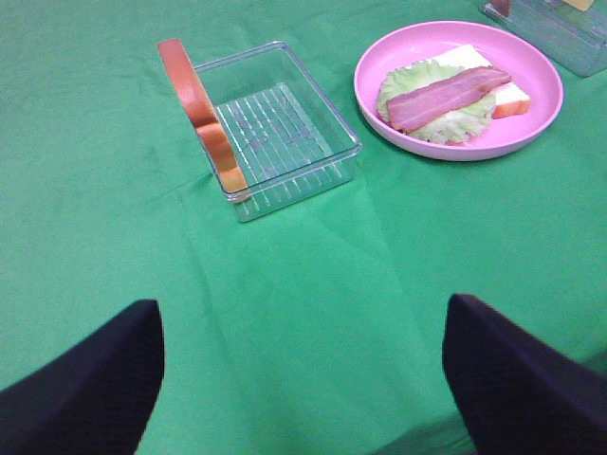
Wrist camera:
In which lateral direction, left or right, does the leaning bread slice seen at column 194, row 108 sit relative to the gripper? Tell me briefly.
The leaning bread slice seen at column 194, row 108 is positioned to the gripper's left.
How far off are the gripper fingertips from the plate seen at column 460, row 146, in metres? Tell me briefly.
The plate seen at column 460, row 146 lies roughly 0.397 metres from the fingertips.
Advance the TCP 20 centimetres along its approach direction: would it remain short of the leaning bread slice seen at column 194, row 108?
yes
